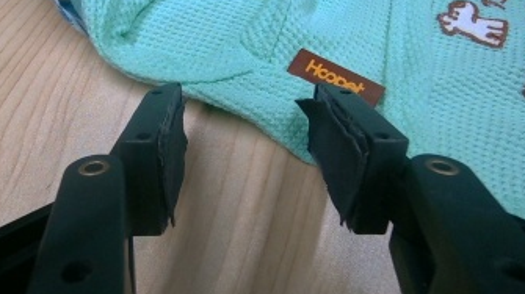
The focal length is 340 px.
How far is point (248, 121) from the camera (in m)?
0.110
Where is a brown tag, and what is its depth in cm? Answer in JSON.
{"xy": [336, 75], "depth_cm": 10.4}
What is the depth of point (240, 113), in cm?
10.7
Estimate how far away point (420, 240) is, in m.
0.059
